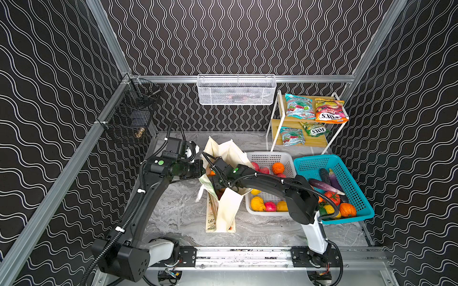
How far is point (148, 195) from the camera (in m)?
0.46
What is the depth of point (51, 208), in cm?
51.3
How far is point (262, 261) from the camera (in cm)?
75.4
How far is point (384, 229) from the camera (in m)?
0.77
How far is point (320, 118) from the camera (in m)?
0.80
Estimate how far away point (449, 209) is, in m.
0.53
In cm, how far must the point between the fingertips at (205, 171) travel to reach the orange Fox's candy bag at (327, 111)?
61.0
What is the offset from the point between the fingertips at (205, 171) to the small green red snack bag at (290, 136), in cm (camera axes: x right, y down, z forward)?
42.1, -16.7, 17.5
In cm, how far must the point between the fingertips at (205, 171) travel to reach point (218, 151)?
12.7
